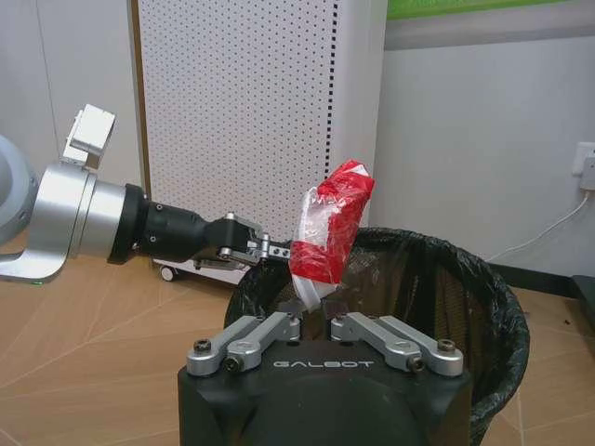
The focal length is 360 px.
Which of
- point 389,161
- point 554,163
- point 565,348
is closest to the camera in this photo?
point 565,348

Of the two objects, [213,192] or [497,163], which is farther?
[497,163]

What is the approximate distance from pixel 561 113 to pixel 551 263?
0.413 meters

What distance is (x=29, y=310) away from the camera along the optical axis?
0.873m

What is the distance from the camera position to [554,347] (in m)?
0.792

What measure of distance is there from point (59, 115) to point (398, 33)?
1083 millimetres

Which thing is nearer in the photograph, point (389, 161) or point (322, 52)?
point (322, 52)

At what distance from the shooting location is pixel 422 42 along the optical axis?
1057 millimetres

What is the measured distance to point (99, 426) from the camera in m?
0.552

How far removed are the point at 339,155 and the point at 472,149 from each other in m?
0.547

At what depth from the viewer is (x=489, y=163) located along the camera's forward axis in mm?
1048

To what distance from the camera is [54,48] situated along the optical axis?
42.45 inches

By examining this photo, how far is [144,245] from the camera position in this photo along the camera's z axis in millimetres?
306

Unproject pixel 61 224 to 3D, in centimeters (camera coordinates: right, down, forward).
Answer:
(-17.1, -0.1, 26.7)

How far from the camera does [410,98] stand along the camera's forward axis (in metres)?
1.107

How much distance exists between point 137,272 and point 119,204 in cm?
89.4

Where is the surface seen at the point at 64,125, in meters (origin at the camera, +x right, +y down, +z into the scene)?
(-0.725, -0.318, 1.145)
